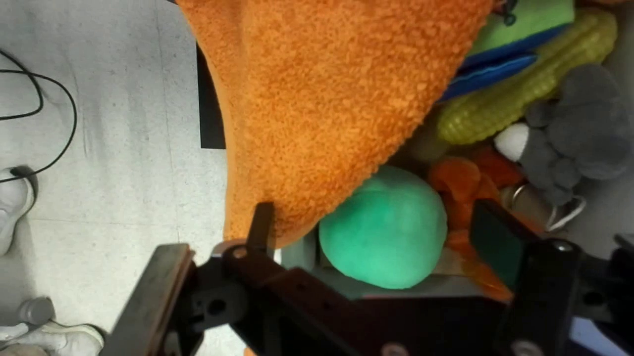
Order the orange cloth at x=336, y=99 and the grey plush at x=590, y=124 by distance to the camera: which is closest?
orange cloth
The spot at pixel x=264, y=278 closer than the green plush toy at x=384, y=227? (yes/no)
Yes
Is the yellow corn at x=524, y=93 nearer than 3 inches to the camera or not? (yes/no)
No
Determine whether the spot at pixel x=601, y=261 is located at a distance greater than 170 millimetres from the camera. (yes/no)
No
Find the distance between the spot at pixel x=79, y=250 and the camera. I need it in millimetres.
930
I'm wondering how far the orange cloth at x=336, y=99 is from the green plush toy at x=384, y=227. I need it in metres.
0.070
